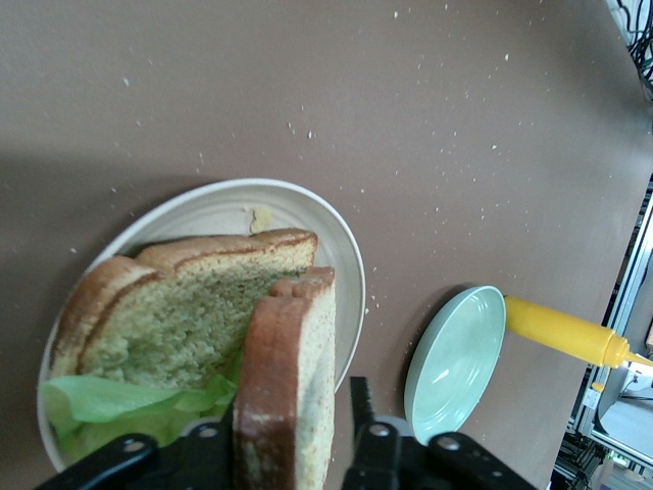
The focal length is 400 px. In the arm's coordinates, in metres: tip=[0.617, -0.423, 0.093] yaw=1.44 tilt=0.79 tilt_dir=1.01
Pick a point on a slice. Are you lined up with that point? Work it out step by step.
Slice: pixel (287, 387)
Where the gripper would land if it went straight down: (305, 399)
Gap right in the picture ≈ -0.024 m
Gap up in the picture ≈ 0.035 m
Picture right, in the arm's axes = (cos(yaw), sin(yaw)) = (cos(1.44), sin(1.44)) = (0.130, 0.991)
Picture up, in the arm's axes = (-sin(yaw), cos(yaw)) = (-0.991, 0.130)
Move = gap right × picture right + gap up × picture up = -0.024 × (0.130, 0.991) + 0.035 × (-0.991, 0.130) = (-0.038, -0.019) m
New position = tip + move = (0.617, -0.423) + (-0.038, -0.019) = (0.579, -0.442) m
Distance to move = √((-0.038)² + (-0.019)²) = 0.042 m
Lined up (within 0.02 m)? 0.042 ≥ 0.02, so no
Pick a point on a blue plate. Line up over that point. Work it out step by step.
Blue plate: pixel (456, 352)
Where the gripper would land if it went straight down: (305, 399)
Gap right in the picture ≈ 0.306 m
Gap up in the picture ≈ -0.186 m, after correcting for the viewing angle (in raw pixels, the point is above the landing spot)
Picture right, in the arm's axes = (cos(yaw), sin(yaw)) = (cos(1.44), sin(1.44)) = (0.130, 0.991)
Picture up, in the arm's axes = (-sin(yaw), cos(yaw)) = (-0.991, 0.130)
Move = gap right × picture right + gap up × picture up = 0.306 × (0.130, 0.991) + (-0.186) × (-0.991, 0.130) = (0.224, 0.279) m
New position = tip + move = (0.617, -0.423) + (0.224, 0.279) = (0.841, -0.144) m
Distance to move = √(0.224² + 0.279²) = 0.358 m
Lined up to begin with (within 0.02 m)? 0.358 ≥ 0.02, so no
